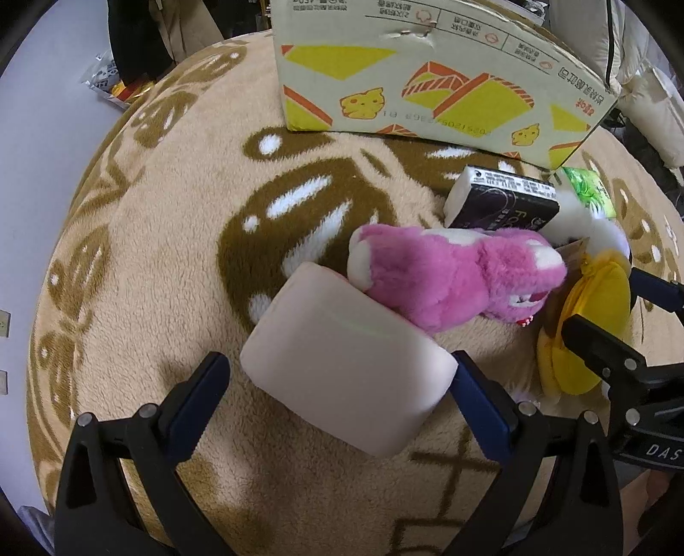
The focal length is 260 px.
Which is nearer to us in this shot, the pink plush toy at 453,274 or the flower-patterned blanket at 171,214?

pink plush toy

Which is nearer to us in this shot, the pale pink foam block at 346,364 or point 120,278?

pale pink foam block at 346,364

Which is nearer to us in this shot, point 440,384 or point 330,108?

point 440,384

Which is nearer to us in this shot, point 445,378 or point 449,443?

point 445,378

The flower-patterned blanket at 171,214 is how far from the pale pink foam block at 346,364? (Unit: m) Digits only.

0.154

